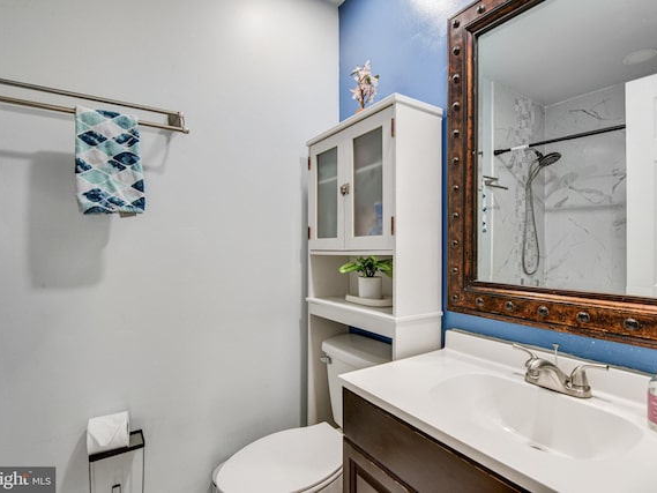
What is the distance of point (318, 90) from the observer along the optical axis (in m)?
1.78

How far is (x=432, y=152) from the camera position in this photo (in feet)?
4.03

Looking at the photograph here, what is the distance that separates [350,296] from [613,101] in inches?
41.9

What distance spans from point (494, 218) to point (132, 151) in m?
1.27

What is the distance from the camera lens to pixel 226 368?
1541 millimetres

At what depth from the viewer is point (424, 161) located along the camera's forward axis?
3.97 feet

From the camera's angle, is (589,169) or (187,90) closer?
(589,169)

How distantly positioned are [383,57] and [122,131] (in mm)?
1096

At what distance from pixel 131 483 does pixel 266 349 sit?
68 cm

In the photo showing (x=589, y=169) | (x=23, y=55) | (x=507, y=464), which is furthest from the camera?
(x=23, y=55)

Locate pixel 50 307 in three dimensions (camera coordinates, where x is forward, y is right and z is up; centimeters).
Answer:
(125, -96, -21)

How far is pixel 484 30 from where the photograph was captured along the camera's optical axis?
3.65 ft

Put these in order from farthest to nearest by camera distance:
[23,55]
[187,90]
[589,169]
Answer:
1. [187,90]
2. [23,55]
3. [589,169]

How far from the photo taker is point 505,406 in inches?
37.0

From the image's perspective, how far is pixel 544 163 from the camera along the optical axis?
0.98 meters

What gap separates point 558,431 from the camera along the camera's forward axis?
2.68 ft

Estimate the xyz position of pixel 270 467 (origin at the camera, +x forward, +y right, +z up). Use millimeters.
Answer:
(1259, -205, -794)

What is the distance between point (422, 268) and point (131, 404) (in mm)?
1218

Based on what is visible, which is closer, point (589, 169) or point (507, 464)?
point (507, 464)

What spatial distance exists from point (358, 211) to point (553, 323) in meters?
0.74

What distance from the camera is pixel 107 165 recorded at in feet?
4.01

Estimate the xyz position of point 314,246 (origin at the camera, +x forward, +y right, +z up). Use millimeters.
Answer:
(1604, -60, 0)

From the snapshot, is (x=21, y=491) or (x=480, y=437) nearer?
(x=480, y=437)
